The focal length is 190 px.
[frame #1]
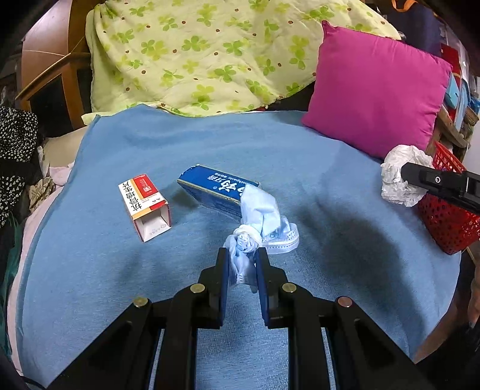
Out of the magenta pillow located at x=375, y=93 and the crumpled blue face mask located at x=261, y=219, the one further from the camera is the magenta pillow.
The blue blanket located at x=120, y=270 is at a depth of 17.7 cm.
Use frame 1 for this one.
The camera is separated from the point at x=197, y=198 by 23.3 cm.
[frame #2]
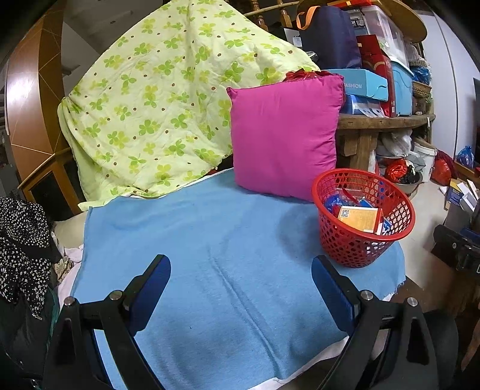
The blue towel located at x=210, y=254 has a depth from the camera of 43.5 cm.
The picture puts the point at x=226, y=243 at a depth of 46.0 cm.
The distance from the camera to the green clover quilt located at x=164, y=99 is 88.2 cm.
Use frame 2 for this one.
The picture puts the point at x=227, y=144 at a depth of 95.3 cm.
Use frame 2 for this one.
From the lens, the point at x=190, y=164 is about 95.5 cm away.
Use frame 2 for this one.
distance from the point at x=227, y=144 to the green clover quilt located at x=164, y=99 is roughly 48.1 cm
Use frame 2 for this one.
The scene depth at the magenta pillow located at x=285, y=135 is 45.6 cm.
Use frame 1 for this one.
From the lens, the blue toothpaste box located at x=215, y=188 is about 19.3 cm away.
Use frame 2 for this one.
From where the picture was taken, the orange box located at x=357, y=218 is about 26.7 cm away.
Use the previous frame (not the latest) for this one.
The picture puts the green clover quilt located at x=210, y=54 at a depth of 63.9 cm.
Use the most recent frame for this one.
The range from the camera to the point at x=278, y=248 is 41.9 cm.
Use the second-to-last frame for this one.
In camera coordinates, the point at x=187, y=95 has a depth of 63.1 cm.
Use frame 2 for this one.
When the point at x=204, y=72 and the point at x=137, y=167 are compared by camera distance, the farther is the point at x=137, y=167.
